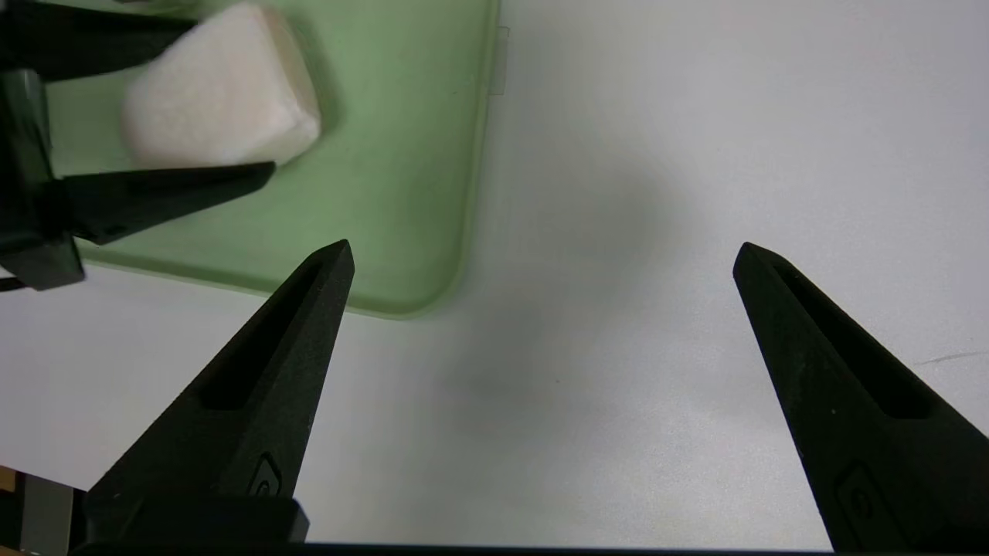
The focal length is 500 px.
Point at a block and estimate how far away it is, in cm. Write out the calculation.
Location: (225, 93)
Endpoints: (126, 87), (311, 82)
Span in the image = √((311 - 126)² + (87 - 82)²) = 185 px
True span ≈ 7.8 cm
Depth = focal length · true span / span in the image = 500 · 7.8 / 185 = 21.1 cm
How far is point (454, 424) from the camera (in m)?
0.244
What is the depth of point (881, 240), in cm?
19.8
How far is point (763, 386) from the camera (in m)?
0.211
